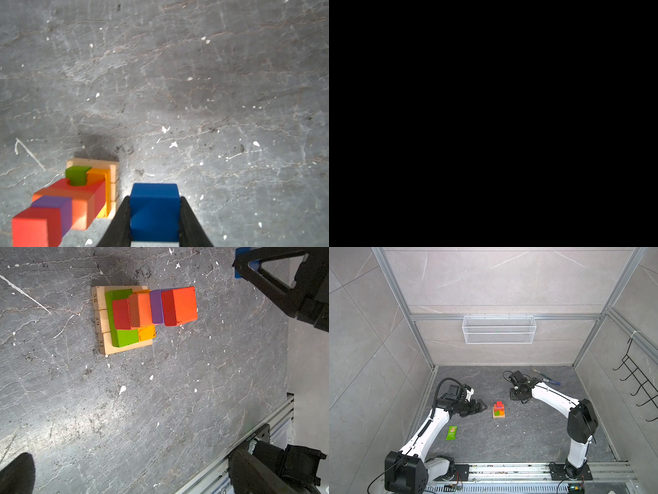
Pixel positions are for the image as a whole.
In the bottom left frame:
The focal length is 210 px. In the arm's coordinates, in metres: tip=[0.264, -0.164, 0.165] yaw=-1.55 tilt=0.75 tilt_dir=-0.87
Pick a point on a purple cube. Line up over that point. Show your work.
Purple cube: at (156, 305)
Spot straight below the gripper: (45, 395)
Error right in the image ≈ 0.078 m
Error up in the image ≈ 0.083 m
Image right, in the arm's axes = (cos(yaw), sin(yaw)) = (cos(-1.55), sin(-1.55)) = (0.021, -1.000)
Image up, in the arm's axes = (-sin(yaw), cos(yaw)) = (1.000, 0.021)
Move = error right × image right + error up × image up = 0.078 × (0.021, -1.000) + 0.083 × (1.000, 0.021) = (0.085, -0.076) m
New position = tip + move = (0.264, -0.164) + (0.085, -0.076) = (0.349, -0.240) m
Length of the move = √(0.085² + (-0.076)²) = 0.114 m
Already lined up (within 0.02 m)? 0.114 ≥ 0.02, so no
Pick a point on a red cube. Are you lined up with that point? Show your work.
Red cube: at (180, 305)
Spot straight below the gripper: (45, 395)
Error right in the image ≈ 0.087 m
Error up in the image ≈ 0.082 m
Image right, in the arm's axes = (cos(yaw), sin(yaw)) = (cos(-1.55), sin(-1.55)) = (0.021, -1.000)
Image up, in the arm's axes = (-sin(yaw), cos(yaw)) = (1.000, 0.021)
Move = error right × image right + error up × image up = 0.087 × (0.021, -1.000) + 0.082 × (1.000, 0.021) = (0.084, -0.085) m
New position = tip + move = (0.264, -0.164) + (0.084, -0.085) = (0.348, -0.249) m
Length of the move = √(0.084² + (-0.085)²) = 0.120 m
Lined up (within 0.02 m)? 0.120 ≥ 0.02, so no
